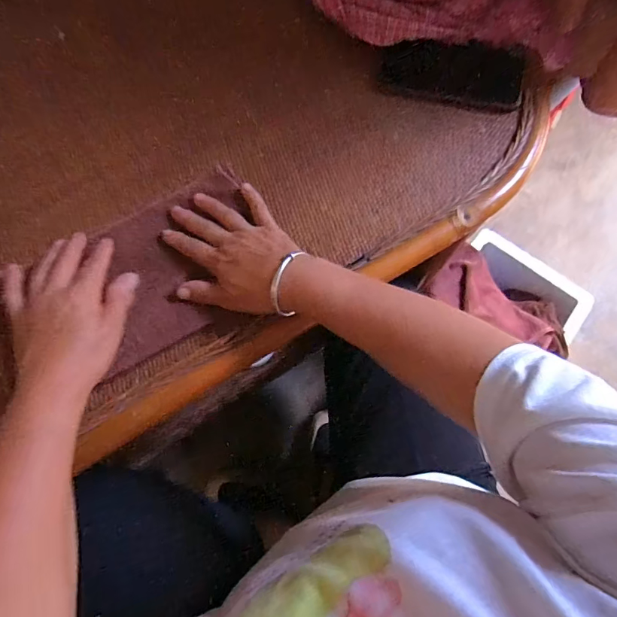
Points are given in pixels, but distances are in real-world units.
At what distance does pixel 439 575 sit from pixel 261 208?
1.109 feet

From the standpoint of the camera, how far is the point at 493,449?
31.5 cm

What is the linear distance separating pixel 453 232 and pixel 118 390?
1.195 feet

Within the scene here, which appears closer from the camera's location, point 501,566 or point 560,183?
point 501,566

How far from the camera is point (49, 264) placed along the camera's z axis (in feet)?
1.265

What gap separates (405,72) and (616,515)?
1.573 feet

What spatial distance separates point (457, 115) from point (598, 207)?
0.771 meters

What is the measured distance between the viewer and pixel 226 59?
0.511 metres

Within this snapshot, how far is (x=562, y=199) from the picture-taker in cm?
105.8

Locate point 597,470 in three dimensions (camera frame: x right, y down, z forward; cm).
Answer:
(15.0, 8.4, 22.6)

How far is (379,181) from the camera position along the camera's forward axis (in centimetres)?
47.6

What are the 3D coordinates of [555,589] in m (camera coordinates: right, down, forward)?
(0.109, 0.124, 0.192)

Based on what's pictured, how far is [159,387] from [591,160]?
1150mm

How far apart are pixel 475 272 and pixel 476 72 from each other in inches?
12.75

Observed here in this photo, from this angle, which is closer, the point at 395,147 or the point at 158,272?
the point at 158,272

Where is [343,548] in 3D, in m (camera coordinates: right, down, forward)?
(0.022, 0.152, 0.275)

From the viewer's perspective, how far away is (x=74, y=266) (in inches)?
15.23

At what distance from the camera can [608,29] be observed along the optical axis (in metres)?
0.471

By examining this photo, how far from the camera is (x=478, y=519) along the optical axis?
25.1 centimetres

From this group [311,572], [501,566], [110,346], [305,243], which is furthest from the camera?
[305,243]

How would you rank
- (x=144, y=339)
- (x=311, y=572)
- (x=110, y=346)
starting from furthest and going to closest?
1. (x=144, y=339)
2. (x=110, y=346)
3. (x=311, y=572)

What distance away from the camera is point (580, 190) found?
106.4cm

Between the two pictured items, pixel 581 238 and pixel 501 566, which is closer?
pixel 501 566
